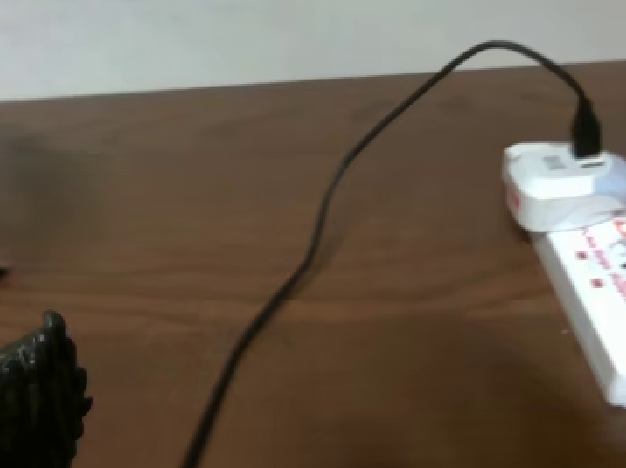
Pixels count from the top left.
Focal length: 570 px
In which lateral direction, left or right, does the white adapter at [565, 191] sit relative to the gripper?
Right

Along the approach direction, how far is the white adapter at [565, 191] past the fingertips? A rough figure will do.
About 22 cm

